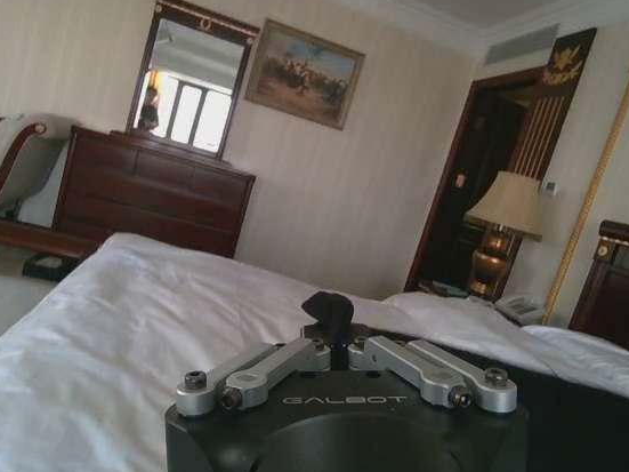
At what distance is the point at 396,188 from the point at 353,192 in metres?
0.378

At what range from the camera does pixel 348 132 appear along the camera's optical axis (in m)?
3.556

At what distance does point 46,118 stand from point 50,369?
2241 mm

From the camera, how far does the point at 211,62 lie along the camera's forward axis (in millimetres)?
3170

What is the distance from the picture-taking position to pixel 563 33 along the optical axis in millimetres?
2832

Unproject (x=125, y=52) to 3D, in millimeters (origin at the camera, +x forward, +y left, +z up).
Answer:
(3058, 1311, 1273)

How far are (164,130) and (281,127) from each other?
0.854 metres

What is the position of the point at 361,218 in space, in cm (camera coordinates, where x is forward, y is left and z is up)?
(372.0, -38.4, 14.2)

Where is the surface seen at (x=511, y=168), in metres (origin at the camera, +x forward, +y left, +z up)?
(2.945, -1.288, 0.440)

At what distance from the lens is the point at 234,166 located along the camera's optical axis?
3.396 meters

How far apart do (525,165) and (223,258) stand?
2.153m

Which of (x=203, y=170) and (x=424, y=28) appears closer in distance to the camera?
(x=203, y=170)

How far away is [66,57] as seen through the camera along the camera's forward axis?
298.0cm

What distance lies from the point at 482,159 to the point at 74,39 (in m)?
3.141

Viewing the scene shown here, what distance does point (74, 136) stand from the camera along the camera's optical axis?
267.3 centimetres

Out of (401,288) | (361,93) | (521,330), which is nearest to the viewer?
(521,330)

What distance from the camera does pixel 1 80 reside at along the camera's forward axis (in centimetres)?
291.4

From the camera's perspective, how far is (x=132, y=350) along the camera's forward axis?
799 mm

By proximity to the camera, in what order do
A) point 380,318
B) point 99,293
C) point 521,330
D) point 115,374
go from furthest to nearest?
point 521,330, point 380,318, point 99,293, point 115,374

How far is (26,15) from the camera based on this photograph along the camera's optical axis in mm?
2876

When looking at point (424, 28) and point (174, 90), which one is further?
point (424, 28)

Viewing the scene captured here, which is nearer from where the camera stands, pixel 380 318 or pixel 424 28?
pixel 380 318

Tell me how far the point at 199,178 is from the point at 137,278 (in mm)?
1841
